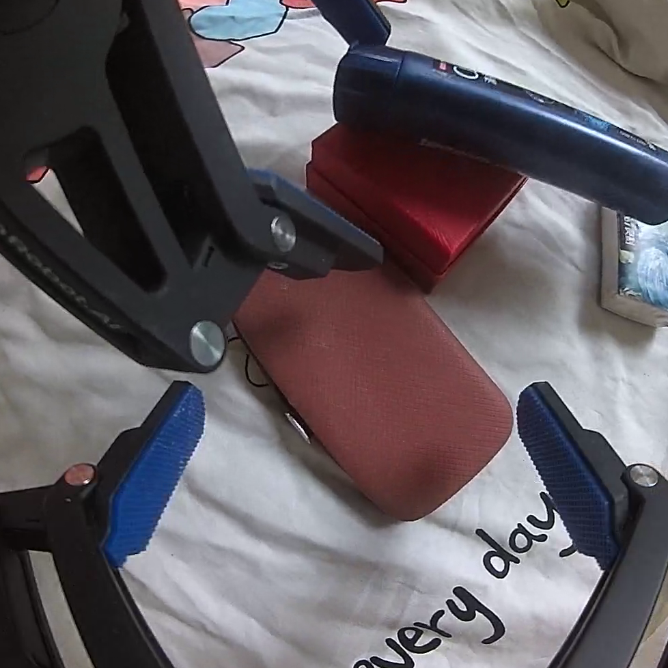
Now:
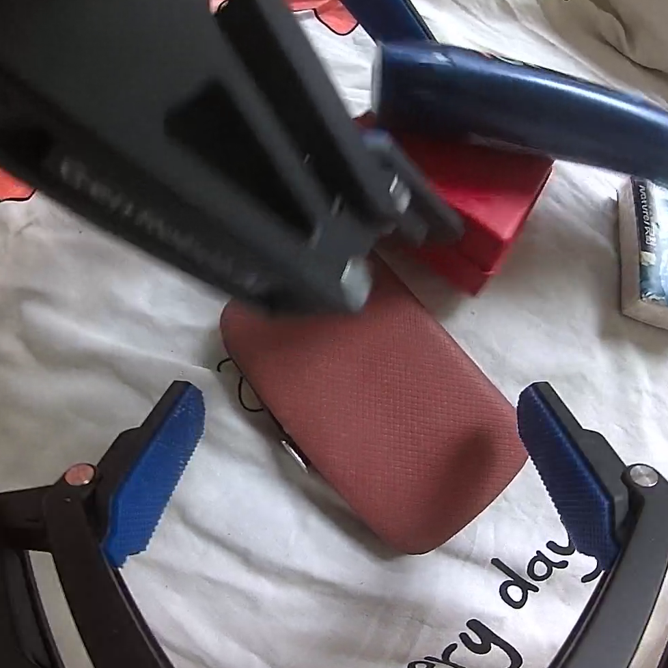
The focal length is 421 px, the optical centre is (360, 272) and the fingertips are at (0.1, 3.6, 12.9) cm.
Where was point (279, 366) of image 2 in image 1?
[283, 344]
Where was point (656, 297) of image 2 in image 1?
[633, 293]
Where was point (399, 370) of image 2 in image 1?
[392, 349]
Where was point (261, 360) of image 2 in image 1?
[267, 338]
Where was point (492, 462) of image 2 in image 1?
[478, 438]
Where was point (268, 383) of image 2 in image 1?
[273, 359]
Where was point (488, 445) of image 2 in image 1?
[474, 421]
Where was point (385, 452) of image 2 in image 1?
[380, 426]
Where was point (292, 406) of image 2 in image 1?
[296, 380]
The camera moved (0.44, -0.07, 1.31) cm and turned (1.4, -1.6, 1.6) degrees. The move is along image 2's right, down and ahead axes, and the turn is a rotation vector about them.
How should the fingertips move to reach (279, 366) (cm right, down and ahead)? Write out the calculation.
In image 1: (283, 344)
Lens distortion: too large to triangulate
Estimated depth ≈ 12.8 cm
Right of the camera = (x - centre x) * depth / focal length = (279 - 360) * 12.8 / 421 = -2.5 cm
Down from the camera = (y - centre y) * depth / focal length = (366 - 272) * 12.8 / 421 = 2.9 cm
From the fingertips = (right, down, depth) - fingertips = (-2.5, 2.9, 12.8) - (0.1, 3.6, 12.9) = (-2.6, -0.7, -0.1) cm
Between the fingers? maybe
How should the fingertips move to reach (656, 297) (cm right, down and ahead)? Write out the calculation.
In image 1: (633, 293)
Lens distortion: too large to triangulate
Estimated depth ≈ 13.5 cm
Right of the camera ≈ 11.6 cm
Down from the camera ≈ 1.0 cm
From the fingertips = (right, down, depth) - fingertips = (11.6, 1.0, 13.5) - (0.1, 3.6, 12.9) = (11.5, -2.6, 0.6) cm
Between the fingers? no
